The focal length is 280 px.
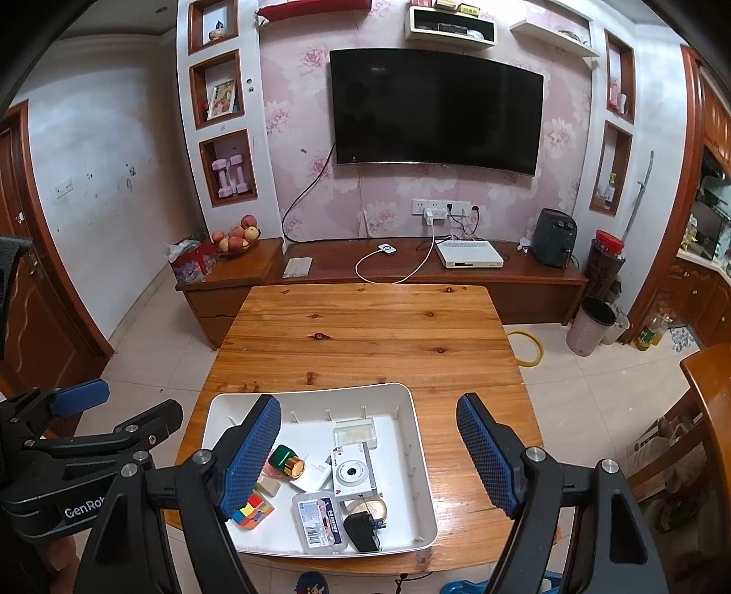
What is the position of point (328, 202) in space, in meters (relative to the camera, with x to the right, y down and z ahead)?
(-0.224, -0.652, 1.416)

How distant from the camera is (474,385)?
0.499m

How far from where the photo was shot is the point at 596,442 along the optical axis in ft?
3.046

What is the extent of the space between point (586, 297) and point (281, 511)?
1.751 m

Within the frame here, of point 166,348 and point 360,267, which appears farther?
point 166,348

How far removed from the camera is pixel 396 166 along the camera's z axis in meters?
1.285

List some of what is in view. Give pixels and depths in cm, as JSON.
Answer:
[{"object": "low wooden cabinet", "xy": [411, 270], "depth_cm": 131.4}, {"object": "colour cube", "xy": [254, 507], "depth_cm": 29.3}, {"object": "black charger", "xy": [362, 530], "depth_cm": 29.0}, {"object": "bin", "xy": [590, 331], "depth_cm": 120.2}, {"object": "gold cap", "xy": [294, 468], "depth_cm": 34.4}, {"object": "wooden table", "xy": [366, 329], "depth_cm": 61.8}]

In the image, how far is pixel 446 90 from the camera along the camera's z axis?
3.100 ft

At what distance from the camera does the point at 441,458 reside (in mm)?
398

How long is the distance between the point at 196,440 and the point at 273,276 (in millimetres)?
974

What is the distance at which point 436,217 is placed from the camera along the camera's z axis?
1428 millimetres

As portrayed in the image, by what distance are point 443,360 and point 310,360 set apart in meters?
0.266

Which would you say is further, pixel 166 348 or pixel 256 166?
pixel 166 348

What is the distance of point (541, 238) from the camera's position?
1319 mm

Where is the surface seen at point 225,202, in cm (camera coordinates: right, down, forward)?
(-77.0, -64.5, 126.6)

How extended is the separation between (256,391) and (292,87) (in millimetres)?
1365

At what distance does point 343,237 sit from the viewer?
1570 millimetres

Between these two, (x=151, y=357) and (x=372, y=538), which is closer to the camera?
(x=372, y=538)
